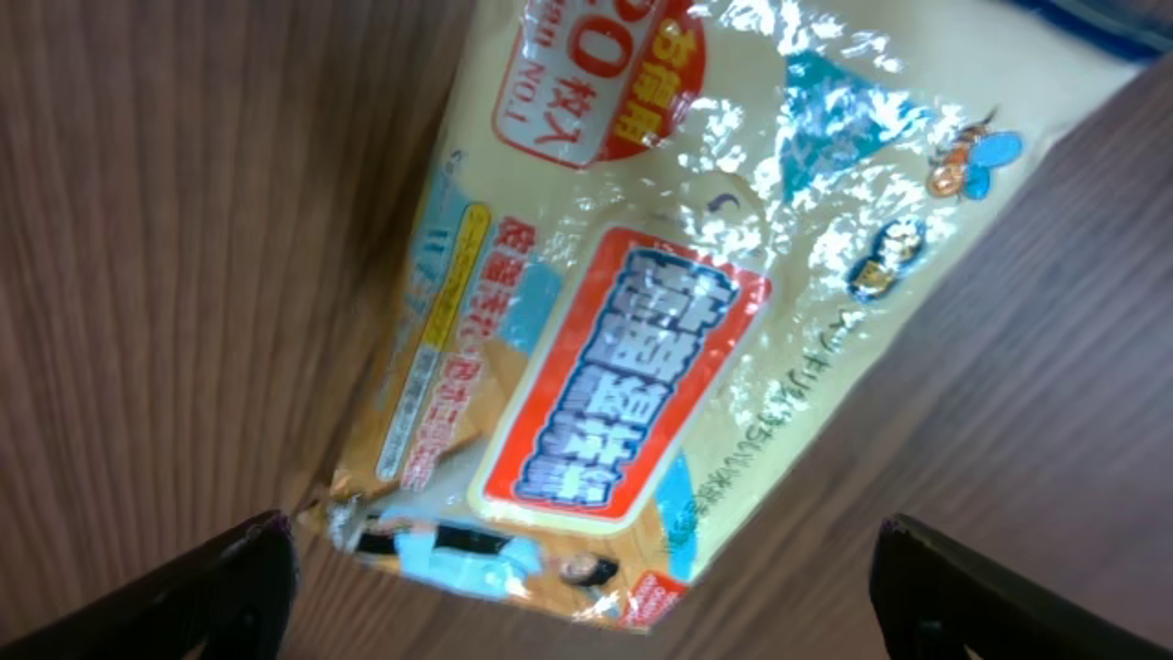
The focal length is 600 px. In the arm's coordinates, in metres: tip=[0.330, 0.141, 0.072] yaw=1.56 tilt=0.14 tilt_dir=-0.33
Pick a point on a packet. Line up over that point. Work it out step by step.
Packet: at (726, 167)
Where the gripper would land: (591, 361)
Error right in the picture ≈ 0.026 m
Error up in the picture ≈ 0.044 m
Picture right, in the arm's axes = (cos(yaw), sin(yaw)) = (cos(1.56), sin(1.56)) = (0.011, 1.000)
Picture up, in the arm's axes = (-sin(yaw), cos(yaw)) = (-1.000, 0.011)
Move = error right × picture right + error up × picture up = 0.026 × (0.011, 1.000) + 0.044 × (-1.000, 0.011) = (-0.044, 0.026) m
Target = tip + move = (0.330, 0.141) + (-0.044, 0.026) = (0.286, 0.167) m
Length of the move = √((-0.044)² + 0.026²) = 0.051 m
Lined up already (within 0.02 m)? 0.051 ≥ 0.02, so no
